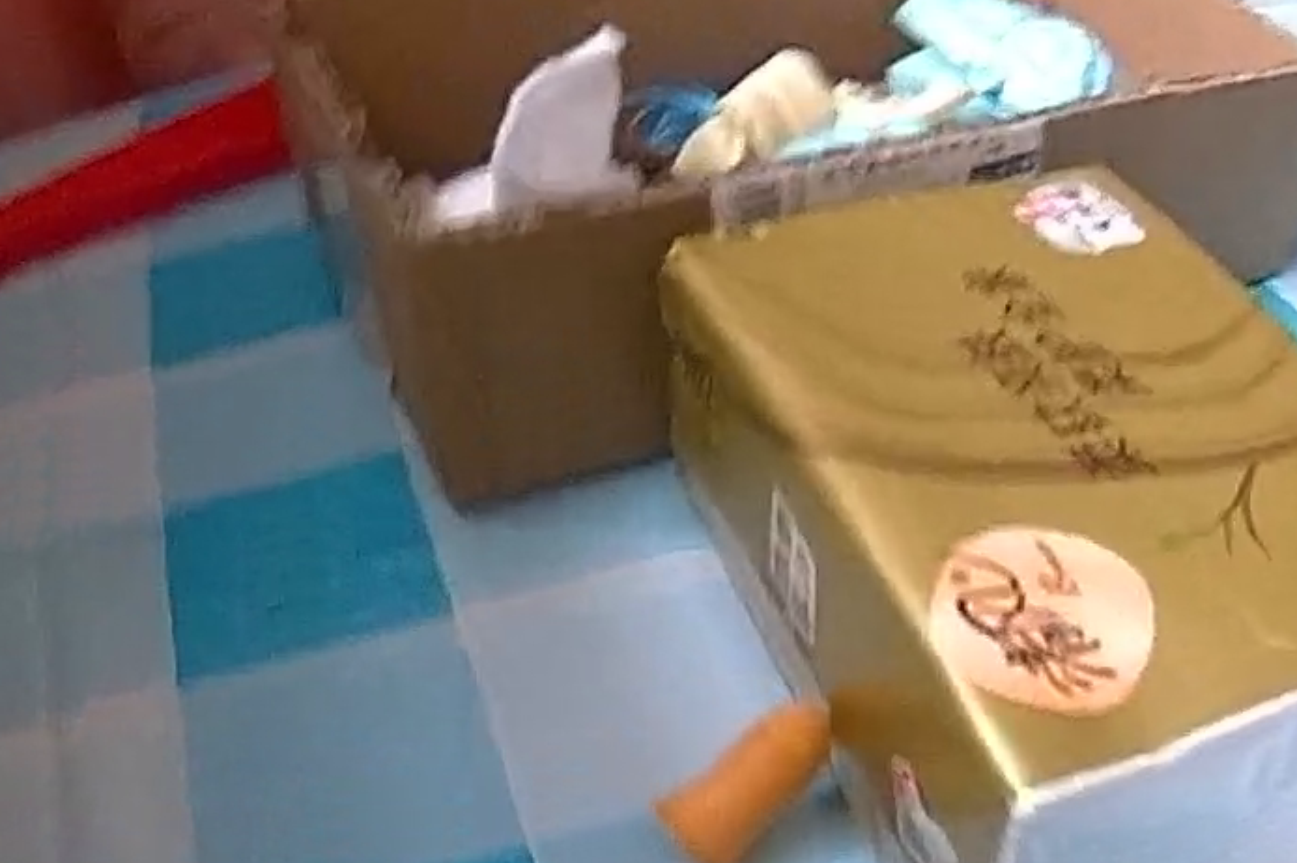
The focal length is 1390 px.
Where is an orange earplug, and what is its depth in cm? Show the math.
Location: (767, 770)
Edges: (683, 847), (829, 728)
Apparent span = √((829 − 683)² + (847 − 728)²) = 188 px
Actual span ≈ 2.9 cm
Depth = focal length × actual span / apparent span = 1390 × 2.9 / 188 = 21.4 cm
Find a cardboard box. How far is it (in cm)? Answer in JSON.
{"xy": [1150, 643], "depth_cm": 16.2}
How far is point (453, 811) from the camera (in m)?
0.235
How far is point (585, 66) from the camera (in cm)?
23.7
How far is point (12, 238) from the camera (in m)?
0.390
